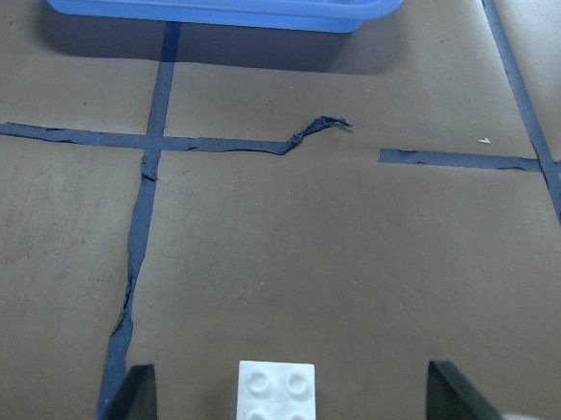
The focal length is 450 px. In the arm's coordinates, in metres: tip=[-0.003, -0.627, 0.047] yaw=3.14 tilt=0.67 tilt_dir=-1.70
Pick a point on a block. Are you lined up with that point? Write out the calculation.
Block: pixel (276, 391)
Where the gripper would land if lowered vertically: (280, 387)
Gap right in the picture ≈ -0.001 m
Gap up in the picture ≈ -0.002 m
Picture right, in the arm's axes = (cos(yaw), sin(yaw)) = (cos(3.14), sin(3.14)) = (-1.000, 0.002)
Picture up, in the arm's axes = (-sin(yaw), cos(yaw)) = (-0.002, -1.000)
Move = gap right · picture right + gap up · picture up = -0.001 · (-1.000, 0.002) + (-0.002) · (-0.002, -1.000) = (0.001, 0.002) m
New position = tip + move = (-0.003, -0.627) + (0.001, 0.002) = (-0.002, -0.625) m
Distance to move = √(0.001² + 0.002²) = 0.002 m
Lined up (within 0.02 m)? 0.002 < 0.02, so yes
